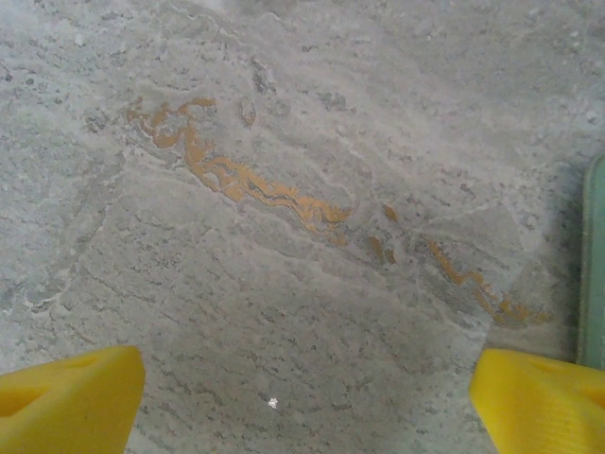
What's the straight distance from point (302, 114) over to point (492, 392) in centimeters? Leave out the unit. Answer: 8
What's the straight distance from point (373, 13) over to point (224, 138) in centimeters? Leave out the unit. Answer: 5
What's the straight distance from point (443, 260) over to point (306, 79) in centimeters? Leave out the unit. Answer: 6
Estimate how far from the lens point (302, 114) is. [centimeters] Leave out the unit. Answer: 10
Say the depth of point (373, 13). [centimeters] Leave out the unit. Answer: 10
